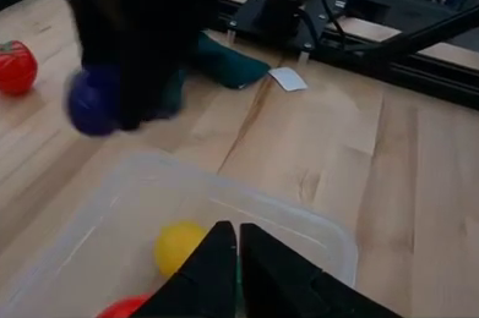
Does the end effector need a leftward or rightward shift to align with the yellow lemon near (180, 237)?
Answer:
That's left.
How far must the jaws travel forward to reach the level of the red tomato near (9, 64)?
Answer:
Estimated 31.5 cm.
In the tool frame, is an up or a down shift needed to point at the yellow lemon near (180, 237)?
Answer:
The gripper should go down.
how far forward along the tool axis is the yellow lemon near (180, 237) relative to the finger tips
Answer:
14.4 cm from the fingertips.
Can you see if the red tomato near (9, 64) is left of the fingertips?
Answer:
yep
